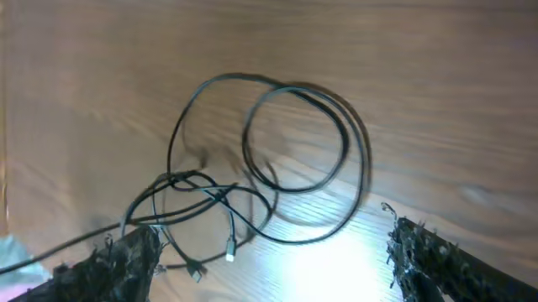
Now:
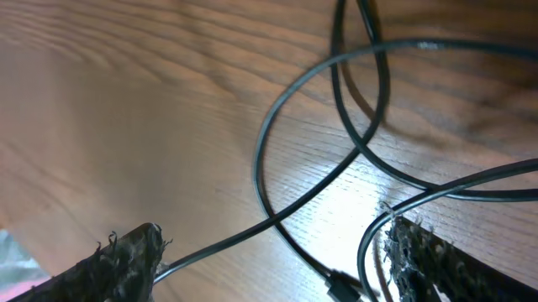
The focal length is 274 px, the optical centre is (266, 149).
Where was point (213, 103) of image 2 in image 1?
[151, 142]
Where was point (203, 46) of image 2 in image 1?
[147, 115]
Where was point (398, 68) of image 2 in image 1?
[212, 130]
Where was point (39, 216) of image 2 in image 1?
[44, 220]
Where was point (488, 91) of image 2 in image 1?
[236, 140]
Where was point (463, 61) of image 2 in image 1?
[229, 128]
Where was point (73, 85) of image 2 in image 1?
[80, 130]
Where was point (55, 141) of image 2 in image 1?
[64, 164]
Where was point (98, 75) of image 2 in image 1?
[95, 125]
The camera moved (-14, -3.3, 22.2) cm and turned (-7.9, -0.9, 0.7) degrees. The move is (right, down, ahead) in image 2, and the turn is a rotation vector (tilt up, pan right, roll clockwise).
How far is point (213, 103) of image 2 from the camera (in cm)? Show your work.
In image 1: (151, 142)
Lens distortion: small
Corrected for the turn = (151, 142) rotated by (7.9, 0.9, -0.7) degrees = (154, 105)
Parallax in x = 154 - 213 = -59 px
Pixels from centre = 154 - 266 = -112 px
Depth = (focal length * move right - pixels from centre * move ahead) / parallax = (274 * (-14) - (-112) * 22.2) / (-59) = (-3836 - (-2486.4)) / (-59) = -1349.6 / (-59) = 22.9 cm
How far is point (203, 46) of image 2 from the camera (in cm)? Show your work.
In image 1: (147, 115)
Lens distortion: small
Corrected for the turn = (147, 115) rotated by (7.9, 0.9, -0.7) degrees = (148, 78)
Parallax in x = 148 - 203 = -55 px
Pixels from centre = 148 - 266 = -118 px
Depth = (focal length * move right - pixels from centre * move ahead) / parallax = (274 * (-14) - (-118) * 22.2) / (-55) = (-3836 - (-2619.6)) / (-55) = -1216.4 / (-55) = 22.1 cm
